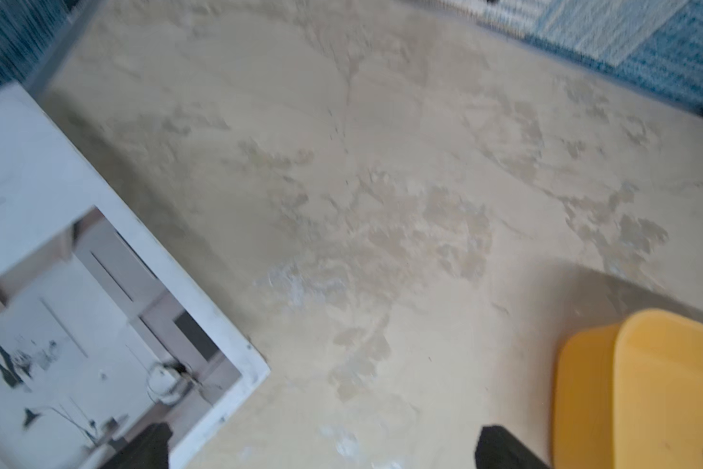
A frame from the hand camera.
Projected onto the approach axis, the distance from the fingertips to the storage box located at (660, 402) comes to 15 centimetres.
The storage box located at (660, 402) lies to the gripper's right.
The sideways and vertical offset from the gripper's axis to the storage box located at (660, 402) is 30 centimetres to the right and 16 centimetres down.
